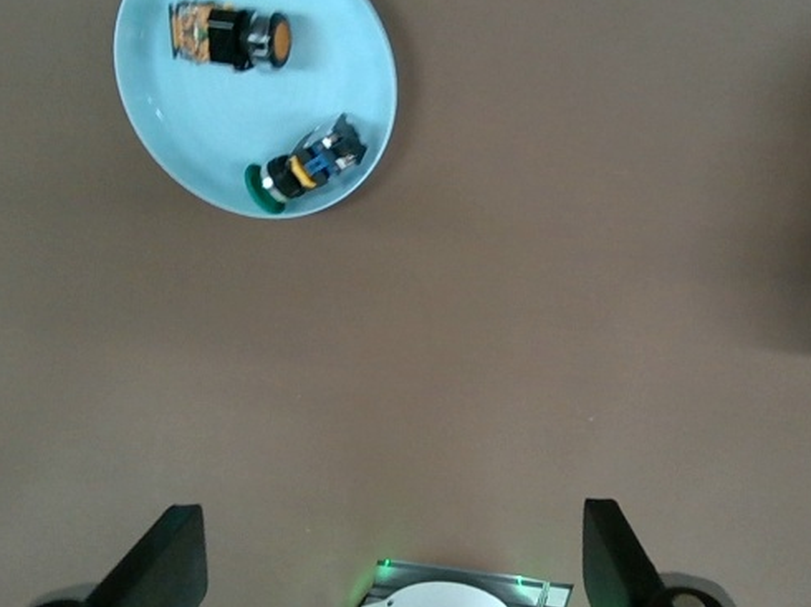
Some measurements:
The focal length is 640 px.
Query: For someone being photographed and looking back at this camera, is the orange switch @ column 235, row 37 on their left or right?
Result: right
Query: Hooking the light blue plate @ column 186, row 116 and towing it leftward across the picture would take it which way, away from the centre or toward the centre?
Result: away from the centre
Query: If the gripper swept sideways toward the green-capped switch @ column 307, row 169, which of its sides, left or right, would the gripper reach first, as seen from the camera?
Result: right
